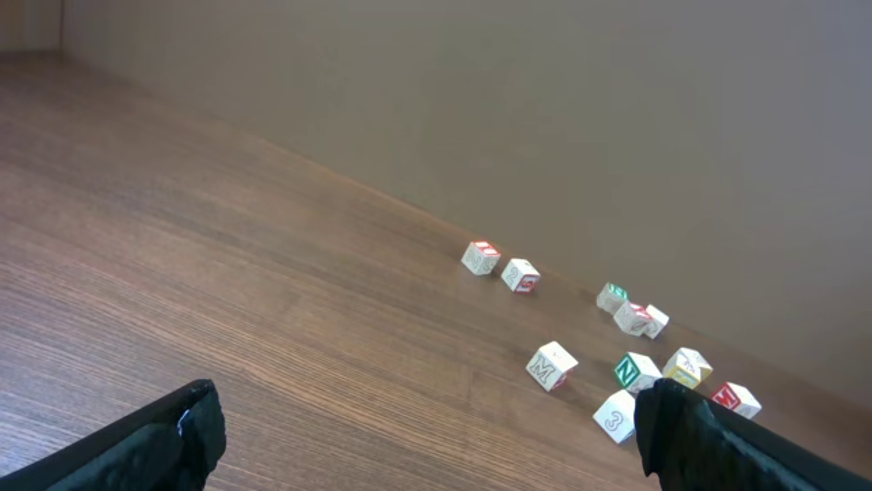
Estimate the straight-line distance from the gripper tips to the green-faced cube located at (636,373). Give it in inches. A rough figure will do. Answer: 16 inches
How much further along its pointing direction must the tool tip go to reach the level of the red-faced cube located at (522,277), in inches? A rough figure will do. Answer: 15 inches
Is the target, the red-faced cube located at (522,277), left or right of where the fingers are? Answer: right
